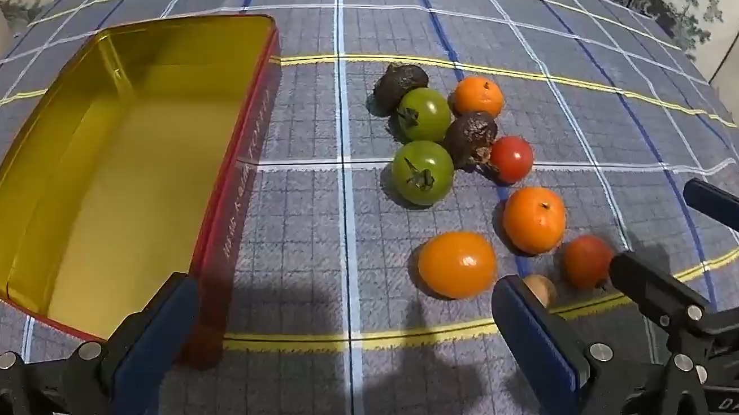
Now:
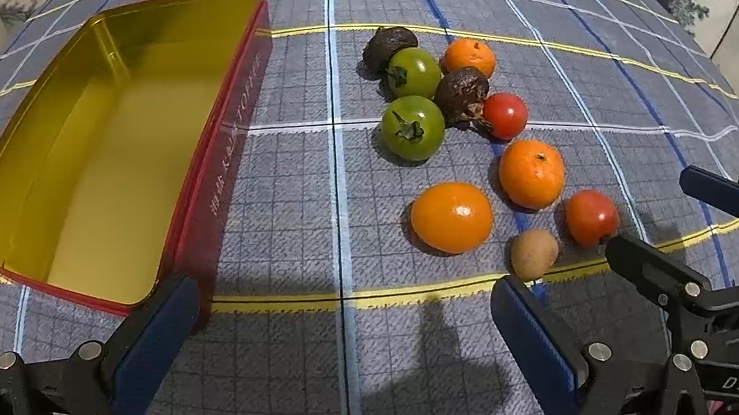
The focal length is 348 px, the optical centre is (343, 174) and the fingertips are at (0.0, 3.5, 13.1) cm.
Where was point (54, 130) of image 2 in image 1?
[60, 147]
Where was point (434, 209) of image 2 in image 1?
[440, 254]
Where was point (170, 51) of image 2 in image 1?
[178, 73]
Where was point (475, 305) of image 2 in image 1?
[476, 347]
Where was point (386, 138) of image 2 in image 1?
[396, 181]
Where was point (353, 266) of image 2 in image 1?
[362, 308]
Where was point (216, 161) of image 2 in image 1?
[230, 200]
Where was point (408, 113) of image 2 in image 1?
[419, 160]
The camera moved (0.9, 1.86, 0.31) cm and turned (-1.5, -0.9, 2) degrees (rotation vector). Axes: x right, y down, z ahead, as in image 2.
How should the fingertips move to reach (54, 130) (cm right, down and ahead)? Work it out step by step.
Same point in image 1: (60, 147)
Lens distortion: too large to triangulate
Depth by eye ~ 20.9 cm
Right of the camera ~ -23.6 cm
Down from the camera ~ -3.6 cm
From the fingertips = (right, down, depth) - fingertips = (-23.6, -3.6, 20.9) - (0.0, 3.5, 13.1) = (-23.6, -7.1, 7.8) cm
Is that point where the fingertips would close? no
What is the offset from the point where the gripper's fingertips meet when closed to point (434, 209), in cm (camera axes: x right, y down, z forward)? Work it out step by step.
Same point in image 1: (440, 254)
Lens distortion: too large to triangulate
Depth by eye ~ 15.5 cm
Right of the camera = (x - centre x) * depth / focal length = (434 - 343) * 15.5 / 348 = 4.1 cm
Down from the camera = (y - centre y) * depth / focal length = (209 - 174) * 15.5 / 348 = 1.6 cm
From the fingertips = (right, down, depth) - fingertips = (4.1, 1.6, 15.5) - (0.0, 3.5, 13.1) = (4.1, -1.9, 2.4) cm
Is that point where the fingertips would close? no
